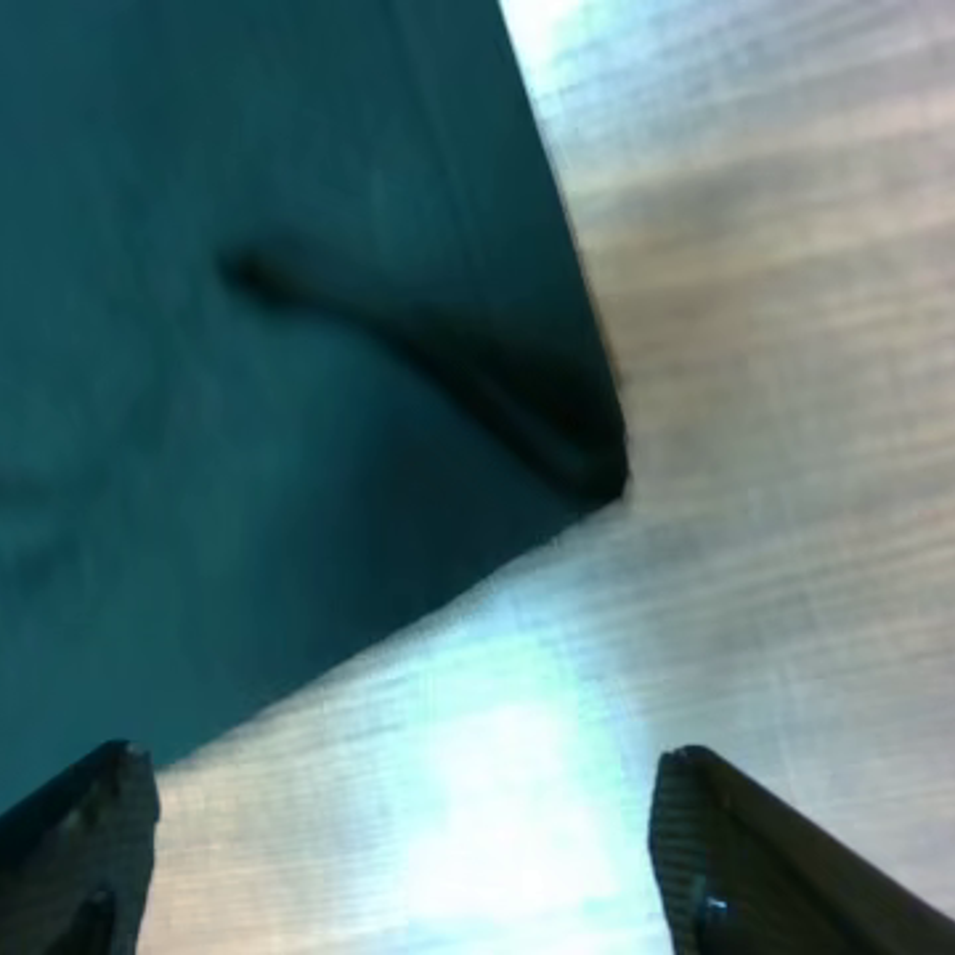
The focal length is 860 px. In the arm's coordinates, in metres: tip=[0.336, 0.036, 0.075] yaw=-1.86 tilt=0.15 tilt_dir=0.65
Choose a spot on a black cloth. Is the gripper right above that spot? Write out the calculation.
Black cloth: at (3, 502)
Where the gripper would land: (453, 509)
Gap right in the image ≈ -0.099 m
Gap up in the image ≈ -0.004 m
Image right, in the arm's axes = (cos(yaw), sin(yaw)) = (cos(-1.86), sin(-1.86)) = (-0.285, -0.958)
Image up, in the arm's axes = (-sin(yaw), cos(yaw)) = (0.958, -0.285)
Move = gap right × image right + gap up × image up = -0.099 × (-0.285, -0.958) + (-0.004) × (0.958, -0.285) = (0.024, 0.096) m
New position = tip + move = (0.336, 0.036) + (0.024, 0.096) = (0.360, 0.132) m
Distance to move = √(0.024² + 0.096²) = 0.099 m
Lined up (within 0.02 m)? 0.099 ≥ 0.02, so no
